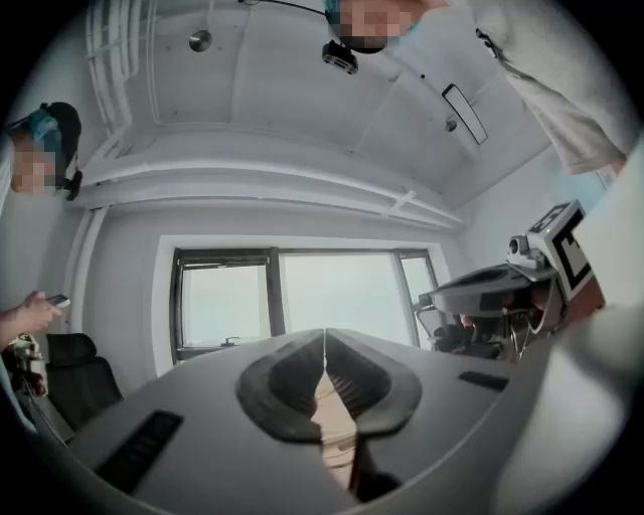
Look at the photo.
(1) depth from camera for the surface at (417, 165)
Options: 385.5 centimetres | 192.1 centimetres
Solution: 192.1 centimetres
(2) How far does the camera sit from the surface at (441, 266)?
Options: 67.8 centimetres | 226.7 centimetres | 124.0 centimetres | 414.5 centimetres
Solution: 226.7 centimetres
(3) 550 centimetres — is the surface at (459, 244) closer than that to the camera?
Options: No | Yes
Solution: Yes
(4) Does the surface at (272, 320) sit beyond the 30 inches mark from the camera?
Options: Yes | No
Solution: Yes
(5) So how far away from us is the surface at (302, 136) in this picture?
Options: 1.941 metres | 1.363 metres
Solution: 1.363 metres
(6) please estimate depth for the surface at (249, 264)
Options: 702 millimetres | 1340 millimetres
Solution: 1340 millimetres
